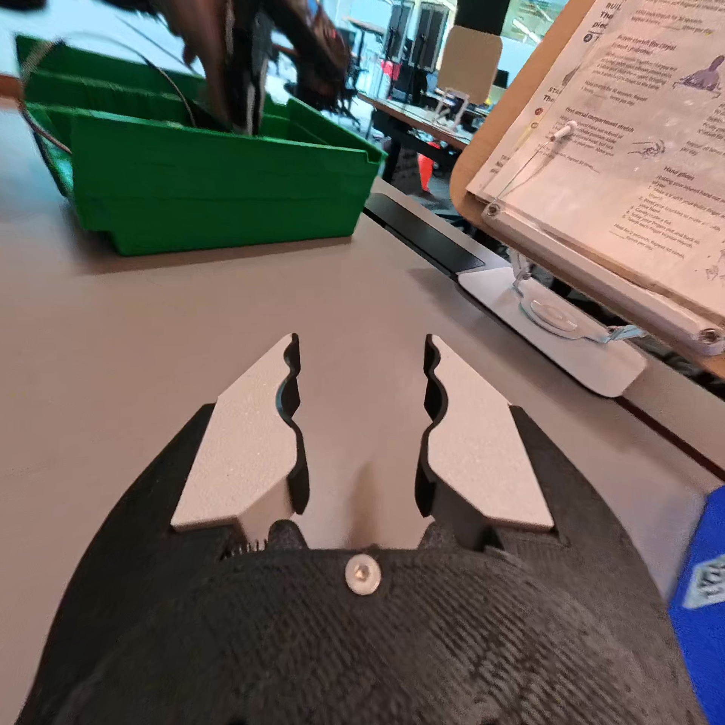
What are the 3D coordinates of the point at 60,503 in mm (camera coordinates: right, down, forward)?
(-136, 64, 138)

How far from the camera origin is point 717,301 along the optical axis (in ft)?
0.720

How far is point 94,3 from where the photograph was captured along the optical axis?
1110 mm

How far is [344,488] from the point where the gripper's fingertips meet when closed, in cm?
9.2

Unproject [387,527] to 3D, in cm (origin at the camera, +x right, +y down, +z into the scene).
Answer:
(1.4, 9.1, 16.9)

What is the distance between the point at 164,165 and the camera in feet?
0.742

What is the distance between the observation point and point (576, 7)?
27.2 centimetres

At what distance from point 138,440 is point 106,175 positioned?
0.187 m

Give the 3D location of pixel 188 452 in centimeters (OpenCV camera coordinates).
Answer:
(-4.3, 2.2, 7.5)

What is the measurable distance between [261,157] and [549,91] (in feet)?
0.887

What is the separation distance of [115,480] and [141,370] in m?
0.072

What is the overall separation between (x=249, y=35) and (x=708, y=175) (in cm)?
39.3

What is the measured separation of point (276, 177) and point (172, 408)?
228 mm

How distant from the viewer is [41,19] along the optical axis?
0.700 meters

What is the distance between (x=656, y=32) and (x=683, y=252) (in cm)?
18.2

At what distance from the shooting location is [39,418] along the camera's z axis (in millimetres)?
158

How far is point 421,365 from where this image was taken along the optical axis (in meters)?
0.271

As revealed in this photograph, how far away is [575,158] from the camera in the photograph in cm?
26.8

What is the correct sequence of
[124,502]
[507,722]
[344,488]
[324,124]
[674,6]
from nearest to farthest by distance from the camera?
[507,722] < [124,502] < [344,488] < [674,6] < [324,124]

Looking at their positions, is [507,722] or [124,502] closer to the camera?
[507,722]

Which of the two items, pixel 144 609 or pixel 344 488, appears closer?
pixel 144 609

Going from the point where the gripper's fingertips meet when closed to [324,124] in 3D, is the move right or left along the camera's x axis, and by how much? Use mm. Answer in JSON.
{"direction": "left", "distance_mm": 50}

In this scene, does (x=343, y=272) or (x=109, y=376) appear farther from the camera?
(x=343, y=272)

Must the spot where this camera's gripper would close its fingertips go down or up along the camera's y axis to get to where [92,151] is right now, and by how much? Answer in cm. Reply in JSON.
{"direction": "up", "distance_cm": 12.3}

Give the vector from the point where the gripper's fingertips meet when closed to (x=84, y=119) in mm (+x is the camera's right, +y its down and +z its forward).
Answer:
(-169, -134, 32)

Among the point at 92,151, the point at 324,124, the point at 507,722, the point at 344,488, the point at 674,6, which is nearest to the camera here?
the point at 507,722

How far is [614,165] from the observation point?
0.255 metres
